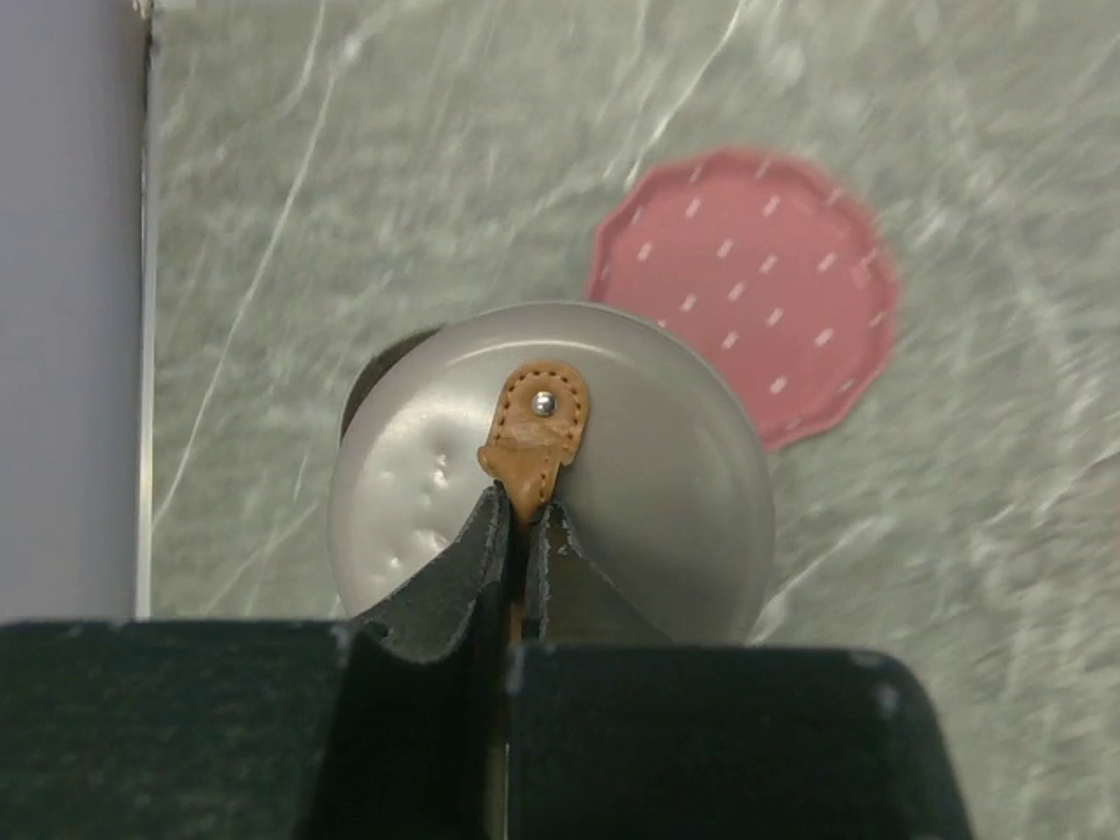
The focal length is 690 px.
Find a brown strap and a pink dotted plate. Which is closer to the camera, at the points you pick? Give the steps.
Brown strap: pixel (531, 445), depth: about 14.3 cm
Pink dotted plate: pixel (737, 245), depth: about 44.6 cm
Comparison: 14.3 < 44.6
Answer: brown strap
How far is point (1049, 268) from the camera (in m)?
0.45
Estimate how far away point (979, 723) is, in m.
0.41
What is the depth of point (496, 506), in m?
0.13
